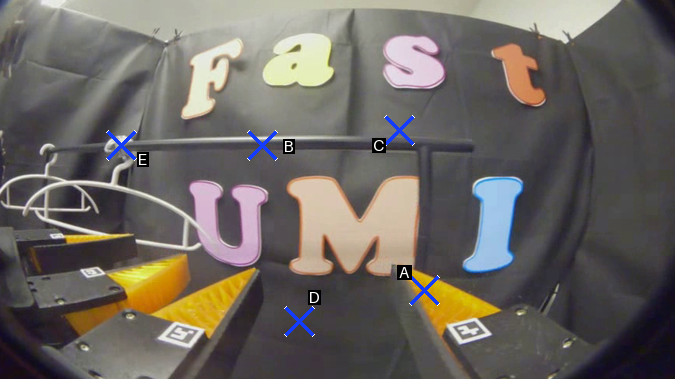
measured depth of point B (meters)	0.29
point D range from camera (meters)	0.66
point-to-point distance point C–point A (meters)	0.60
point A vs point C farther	point C
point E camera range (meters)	0.30
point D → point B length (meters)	0.65
